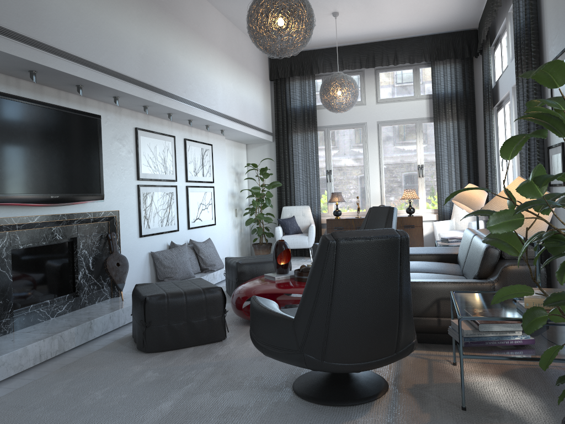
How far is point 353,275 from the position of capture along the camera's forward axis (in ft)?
6.53

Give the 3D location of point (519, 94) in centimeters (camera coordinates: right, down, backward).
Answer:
(221, -91, -455)

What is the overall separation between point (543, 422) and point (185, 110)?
13.5ft

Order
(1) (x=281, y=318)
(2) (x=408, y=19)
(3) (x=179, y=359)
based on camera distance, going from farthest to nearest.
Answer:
(2) (x=408, y=19), (3) (x=179, y=359), (1) (x=281, y=318)

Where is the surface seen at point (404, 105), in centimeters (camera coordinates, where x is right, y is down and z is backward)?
(188, -133, -753)

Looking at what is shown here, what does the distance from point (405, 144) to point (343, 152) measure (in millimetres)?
963

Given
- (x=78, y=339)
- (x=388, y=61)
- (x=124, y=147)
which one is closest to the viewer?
(x=78, y=339)

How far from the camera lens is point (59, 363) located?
120 inches

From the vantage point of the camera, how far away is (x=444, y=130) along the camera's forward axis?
727cm

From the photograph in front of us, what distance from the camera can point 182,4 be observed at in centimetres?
511

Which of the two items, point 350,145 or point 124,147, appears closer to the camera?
point 124,147

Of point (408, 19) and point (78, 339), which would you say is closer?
point (78, 339)

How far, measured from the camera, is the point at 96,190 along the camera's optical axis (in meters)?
4.03

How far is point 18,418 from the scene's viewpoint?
2.25 meters

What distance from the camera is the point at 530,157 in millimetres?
4210

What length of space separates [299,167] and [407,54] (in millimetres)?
2362

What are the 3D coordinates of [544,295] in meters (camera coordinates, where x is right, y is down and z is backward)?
(0.89, 0.35, -1.67)

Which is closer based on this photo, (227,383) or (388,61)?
(227,383)

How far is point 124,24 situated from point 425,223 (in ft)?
17.1

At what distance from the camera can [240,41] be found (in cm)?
676

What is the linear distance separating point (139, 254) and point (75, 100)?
1610 mm

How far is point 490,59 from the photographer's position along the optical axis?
6.39 metres

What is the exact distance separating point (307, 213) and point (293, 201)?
1.16ft
